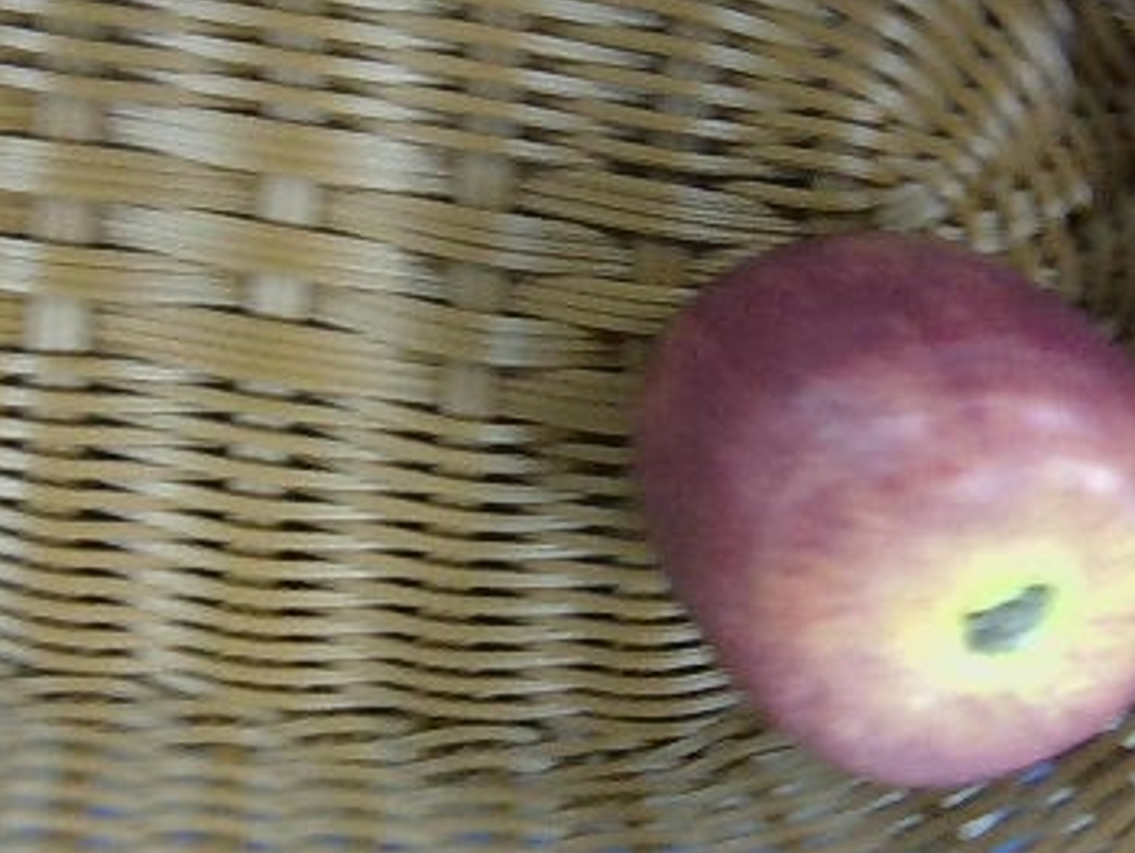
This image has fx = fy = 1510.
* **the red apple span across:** 7.3 cm
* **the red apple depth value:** 20.1 cm
